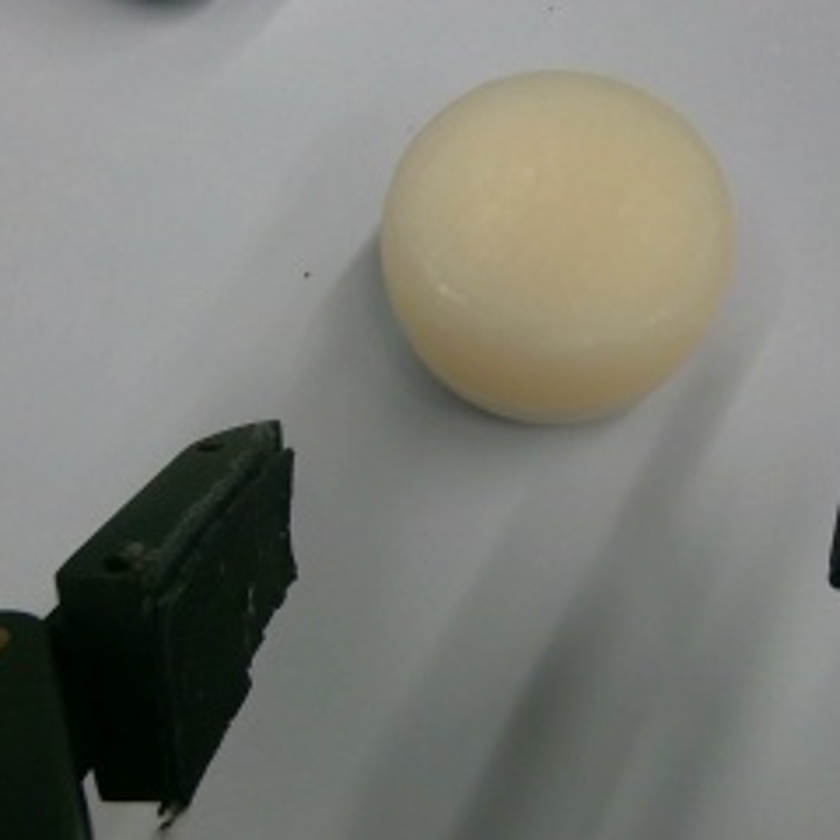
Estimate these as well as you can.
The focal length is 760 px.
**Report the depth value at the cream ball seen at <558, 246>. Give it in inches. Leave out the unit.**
5.1

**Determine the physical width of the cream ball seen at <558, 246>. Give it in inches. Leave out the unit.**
2.5

